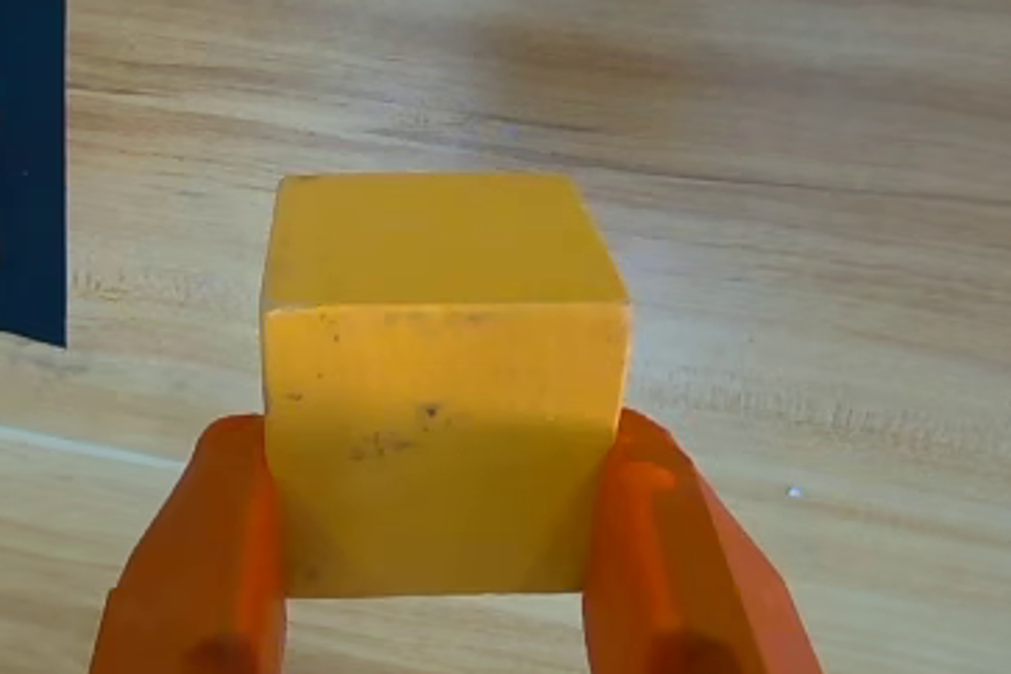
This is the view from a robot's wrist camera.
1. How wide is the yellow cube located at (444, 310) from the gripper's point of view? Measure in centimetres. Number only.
4.1
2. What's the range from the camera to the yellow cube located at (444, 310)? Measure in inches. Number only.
4.7
